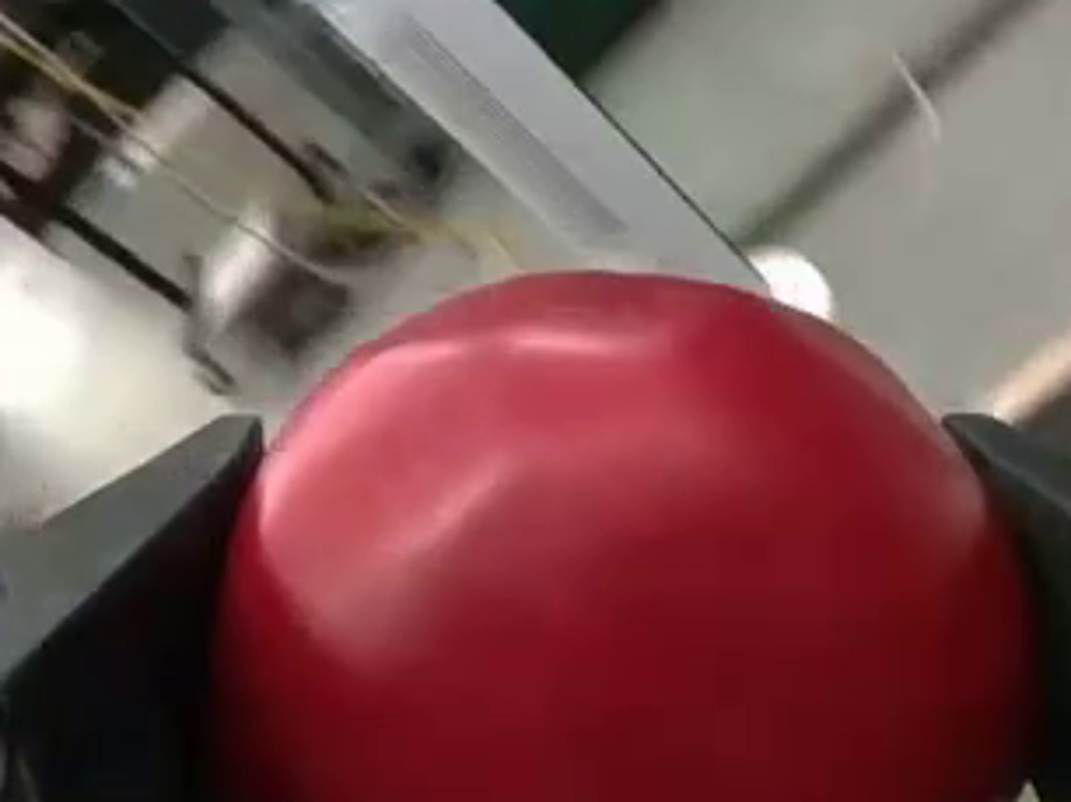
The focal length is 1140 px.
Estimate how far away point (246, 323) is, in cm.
326.7
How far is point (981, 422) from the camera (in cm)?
10.5
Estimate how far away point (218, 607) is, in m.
0.086
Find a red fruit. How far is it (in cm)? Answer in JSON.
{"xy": [624, 618], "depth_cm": 7.4}
